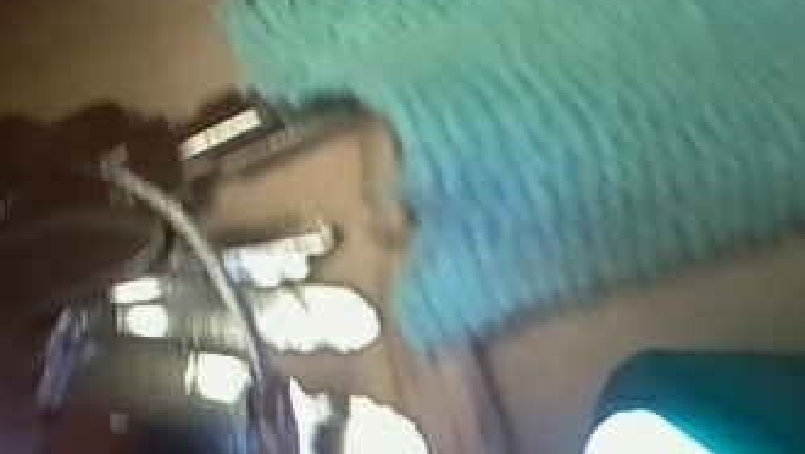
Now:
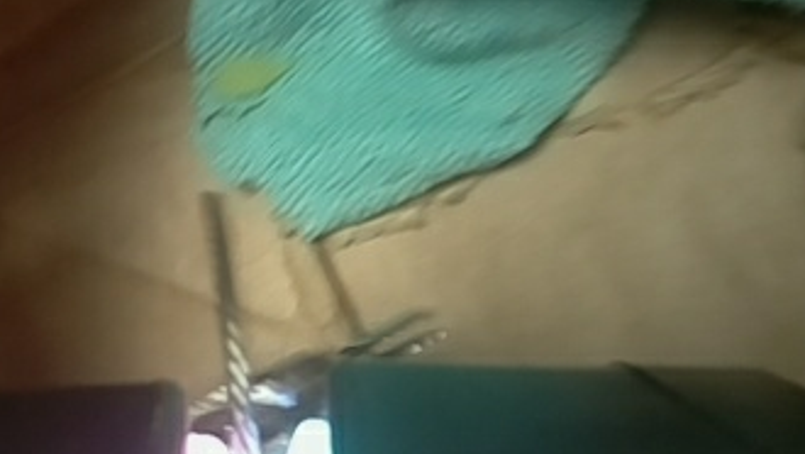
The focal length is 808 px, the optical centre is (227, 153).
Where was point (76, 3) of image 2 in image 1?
out of view
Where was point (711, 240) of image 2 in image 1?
out of view
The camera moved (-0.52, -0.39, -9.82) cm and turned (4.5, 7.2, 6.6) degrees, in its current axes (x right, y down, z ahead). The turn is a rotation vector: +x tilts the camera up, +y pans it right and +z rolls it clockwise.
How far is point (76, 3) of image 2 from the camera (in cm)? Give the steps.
In image 1: out of view, so can't triangulate
Depth by eye ≈ 20.4 cm
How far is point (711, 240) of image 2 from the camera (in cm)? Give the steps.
In image 1: out of view, so can't triangulate
Depth by eye ≈ 16.5 cm
